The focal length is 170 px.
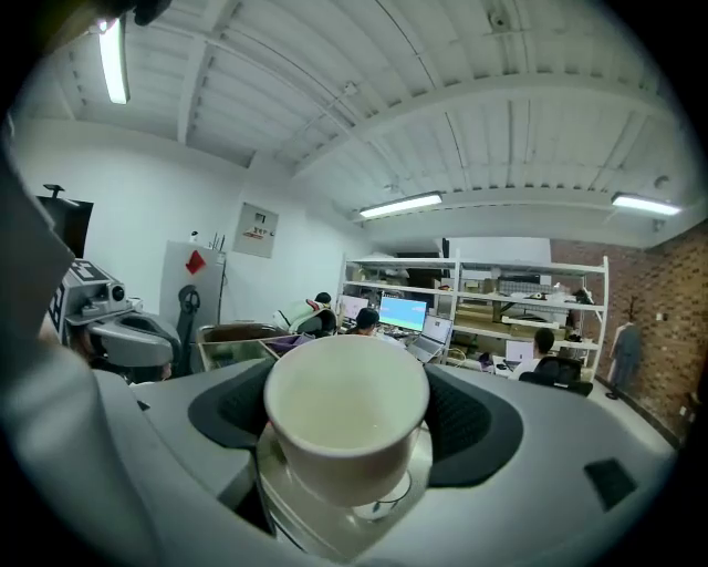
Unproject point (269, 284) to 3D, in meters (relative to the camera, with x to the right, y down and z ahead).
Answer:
(-1.015, 0.045, 1.953)

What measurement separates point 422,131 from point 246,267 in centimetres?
232.6

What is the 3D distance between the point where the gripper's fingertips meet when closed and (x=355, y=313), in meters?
2.429

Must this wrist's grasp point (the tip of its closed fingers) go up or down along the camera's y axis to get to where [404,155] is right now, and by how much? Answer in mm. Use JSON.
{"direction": "up", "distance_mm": 1464}

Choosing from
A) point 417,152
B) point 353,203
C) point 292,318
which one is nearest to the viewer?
point 292,318

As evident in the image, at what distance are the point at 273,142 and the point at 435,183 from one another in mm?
2108

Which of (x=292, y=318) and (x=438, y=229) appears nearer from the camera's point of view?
(x=292, y=318)

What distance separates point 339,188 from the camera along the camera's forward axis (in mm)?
2476

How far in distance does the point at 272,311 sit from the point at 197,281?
103.1cm

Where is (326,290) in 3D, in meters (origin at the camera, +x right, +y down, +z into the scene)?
(-0.419, 0.179, 2.873)

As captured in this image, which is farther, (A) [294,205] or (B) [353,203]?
(B) [353,203]

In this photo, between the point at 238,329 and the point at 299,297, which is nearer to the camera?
the point at 238,329

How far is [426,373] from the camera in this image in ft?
0.293

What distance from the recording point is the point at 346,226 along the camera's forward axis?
313.5 cm

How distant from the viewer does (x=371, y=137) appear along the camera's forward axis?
1215 millimetres

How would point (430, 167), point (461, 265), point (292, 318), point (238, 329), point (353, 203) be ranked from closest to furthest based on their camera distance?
point (238, 329) → point (292, 318) → point (430, 167) → point (461, 265) → point (353, 203)

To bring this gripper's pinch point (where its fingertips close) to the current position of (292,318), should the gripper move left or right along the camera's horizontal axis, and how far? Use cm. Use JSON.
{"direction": "left", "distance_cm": 34.0}

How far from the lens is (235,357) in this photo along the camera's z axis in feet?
1.733

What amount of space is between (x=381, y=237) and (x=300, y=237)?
70.40 inches

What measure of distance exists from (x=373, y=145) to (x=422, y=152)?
53.6 cm

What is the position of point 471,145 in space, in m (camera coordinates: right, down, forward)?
(1.212, -1.353, 1.172)

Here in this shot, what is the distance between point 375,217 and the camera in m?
3.317

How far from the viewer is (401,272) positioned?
3995 millimetres

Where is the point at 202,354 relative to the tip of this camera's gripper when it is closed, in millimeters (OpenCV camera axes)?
(-456, 180, 286)

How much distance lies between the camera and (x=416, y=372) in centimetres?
9.0

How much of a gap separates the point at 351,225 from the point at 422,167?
5.823ft

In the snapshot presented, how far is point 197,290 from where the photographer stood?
1099 millimetres
